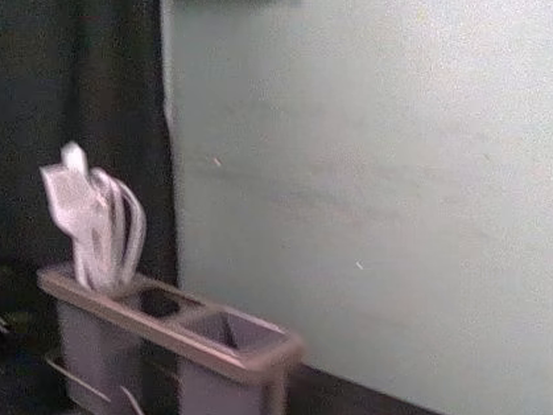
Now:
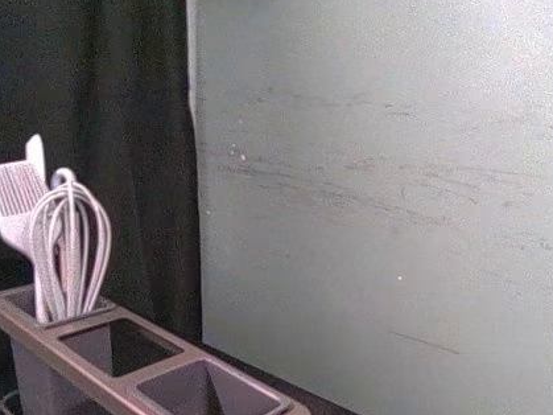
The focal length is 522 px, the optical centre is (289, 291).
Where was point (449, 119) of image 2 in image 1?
[397, 128]
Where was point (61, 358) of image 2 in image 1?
[115, 311]
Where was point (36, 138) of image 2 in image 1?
[77, 146]
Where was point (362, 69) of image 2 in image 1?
[323, 84]
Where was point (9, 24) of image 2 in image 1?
[4, 41]
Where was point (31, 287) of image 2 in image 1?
[72, 265]
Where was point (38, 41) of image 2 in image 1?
[30, 57]
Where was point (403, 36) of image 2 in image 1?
[357, 57]
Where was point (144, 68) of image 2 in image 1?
[125, 80]
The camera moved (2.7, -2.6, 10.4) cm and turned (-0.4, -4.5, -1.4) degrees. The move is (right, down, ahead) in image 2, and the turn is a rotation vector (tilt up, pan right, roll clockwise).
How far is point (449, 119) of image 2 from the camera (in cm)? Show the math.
In image 1: (397, 128)
Lens distortion: small
With the camera's turn undone = (397, 128) rotated by (0.4, 4.5, 1.4) degrees = (445, 124)
Parallax in y = 124 - 119 = 5 px, too small to triangulate
Depth by eye ≈ 67.2 cm
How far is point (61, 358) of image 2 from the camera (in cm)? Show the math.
In image 1: (115, 311)
Lens distortion: small
With the camera's turn undone = (115, 311) rotated by (0.4, 4.5, 1.4) degrees = (159, 303)
Parallax in x = 159 - 61 = 98 px
Pixels from centre = 159 - 289 = -130 px
Depth = (focal length * move right - pixels from centre * move ahead) / parallax = (522 * 2.7 - (-130) * 10.4) / 98 = (1409.4 - (-1352)) / 98 = 2761.4 / 98 = 28.2 cm
